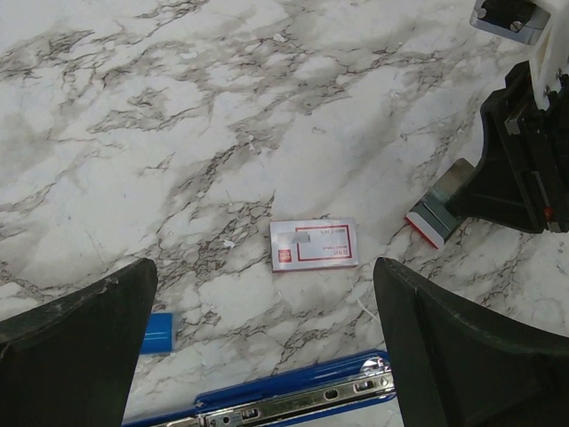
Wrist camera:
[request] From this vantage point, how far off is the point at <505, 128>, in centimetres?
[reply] 22.6 centimetres
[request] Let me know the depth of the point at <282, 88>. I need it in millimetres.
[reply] 352 millimetres
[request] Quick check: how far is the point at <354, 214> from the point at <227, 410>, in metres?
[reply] 0.177 metres
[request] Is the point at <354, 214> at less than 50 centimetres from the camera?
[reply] yep
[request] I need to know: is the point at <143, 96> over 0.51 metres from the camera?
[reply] nope
